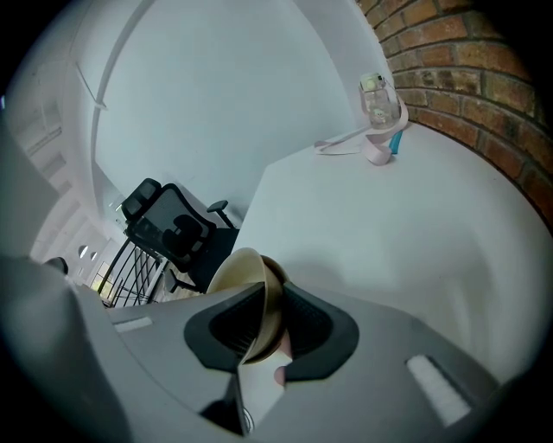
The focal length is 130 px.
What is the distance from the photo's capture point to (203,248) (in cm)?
103.1

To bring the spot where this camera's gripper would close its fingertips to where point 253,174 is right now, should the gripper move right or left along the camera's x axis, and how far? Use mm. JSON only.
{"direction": "left", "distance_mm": 130}

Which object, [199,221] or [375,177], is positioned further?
[199,221]

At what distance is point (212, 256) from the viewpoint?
0.888 m

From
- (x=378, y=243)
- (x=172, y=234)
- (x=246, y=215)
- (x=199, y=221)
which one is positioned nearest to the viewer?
(x=378, y=243)

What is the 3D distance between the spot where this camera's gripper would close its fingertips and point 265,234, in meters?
0.154

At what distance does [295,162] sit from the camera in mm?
439

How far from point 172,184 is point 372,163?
122.6 cm

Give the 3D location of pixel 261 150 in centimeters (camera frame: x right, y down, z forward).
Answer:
(-7.7, -37.2, 66.6)

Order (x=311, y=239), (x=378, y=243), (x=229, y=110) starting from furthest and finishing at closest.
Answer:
(x=229, y=110) → (x=311, y=239) → (x=378, y=243)

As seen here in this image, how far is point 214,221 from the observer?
3.910 ft

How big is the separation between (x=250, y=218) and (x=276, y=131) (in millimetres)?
502

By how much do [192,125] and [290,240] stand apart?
86.7cm

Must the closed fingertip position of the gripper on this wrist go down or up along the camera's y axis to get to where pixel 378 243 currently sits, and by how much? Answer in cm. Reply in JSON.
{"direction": "up", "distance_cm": 2.2}

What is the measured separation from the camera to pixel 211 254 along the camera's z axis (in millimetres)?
914

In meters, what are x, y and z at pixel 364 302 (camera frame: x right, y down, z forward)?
(0.097, 0.091, 0.111)

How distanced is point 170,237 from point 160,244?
0.096 m

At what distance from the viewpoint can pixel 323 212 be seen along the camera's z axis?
0.719ft

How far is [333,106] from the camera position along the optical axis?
43.2 cm

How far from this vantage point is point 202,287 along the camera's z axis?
733 millimetres

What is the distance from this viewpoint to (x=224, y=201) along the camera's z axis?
83.1 centimetres

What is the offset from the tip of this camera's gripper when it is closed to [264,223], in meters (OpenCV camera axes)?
(-0.016, -0.042, 0.177)

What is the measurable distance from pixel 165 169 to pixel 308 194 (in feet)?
3.818

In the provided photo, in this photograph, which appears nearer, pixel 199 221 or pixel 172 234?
pixel 172 234

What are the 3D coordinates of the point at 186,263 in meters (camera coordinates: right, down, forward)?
(-0.733, 0.367, 0.918)

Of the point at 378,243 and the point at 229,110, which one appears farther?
the point at 229,110

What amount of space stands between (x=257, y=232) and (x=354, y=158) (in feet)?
0.965
